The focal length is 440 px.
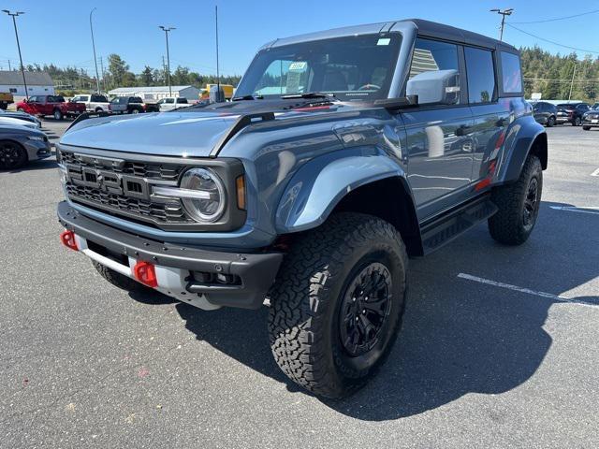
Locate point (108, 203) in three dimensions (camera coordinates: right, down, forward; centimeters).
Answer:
(-104, -11, 238)

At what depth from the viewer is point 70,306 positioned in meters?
3.38

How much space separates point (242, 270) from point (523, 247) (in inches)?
162

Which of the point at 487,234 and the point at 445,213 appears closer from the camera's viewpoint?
the point at 445,213

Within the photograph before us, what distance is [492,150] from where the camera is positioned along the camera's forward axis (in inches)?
161

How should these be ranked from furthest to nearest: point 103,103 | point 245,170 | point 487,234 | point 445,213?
point 103,103 > point 487,234 > point 445,213 > point 245,170

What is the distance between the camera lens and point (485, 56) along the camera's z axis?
4.11 m

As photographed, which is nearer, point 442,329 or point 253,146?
point 253,146

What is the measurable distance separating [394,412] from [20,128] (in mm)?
10388

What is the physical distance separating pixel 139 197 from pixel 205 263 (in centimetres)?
51

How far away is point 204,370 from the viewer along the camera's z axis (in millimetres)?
2617

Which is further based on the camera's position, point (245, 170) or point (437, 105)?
point (437, 105)

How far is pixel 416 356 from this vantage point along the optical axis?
2754 millimetres

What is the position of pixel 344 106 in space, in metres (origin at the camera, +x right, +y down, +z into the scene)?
(0.29, -0.75, 2.79)

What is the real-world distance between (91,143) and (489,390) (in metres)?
2.58

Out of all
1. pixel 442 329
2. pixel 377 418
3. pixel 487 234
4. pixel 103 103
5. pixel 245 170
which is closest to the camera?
pixel 245 170

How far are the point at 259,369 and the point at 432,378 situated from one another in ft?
3.33

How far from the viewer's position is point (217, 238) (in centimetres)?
194

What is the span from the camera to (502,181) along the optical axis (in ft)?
14.1

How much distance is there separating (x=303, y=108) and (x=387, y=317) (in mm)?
1345

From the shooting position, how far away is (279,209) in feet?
6.45

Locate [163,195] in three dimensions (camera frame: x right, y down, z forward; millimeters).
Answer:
(-627, -136, 2018)

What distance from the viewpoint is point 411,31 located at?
3029mm
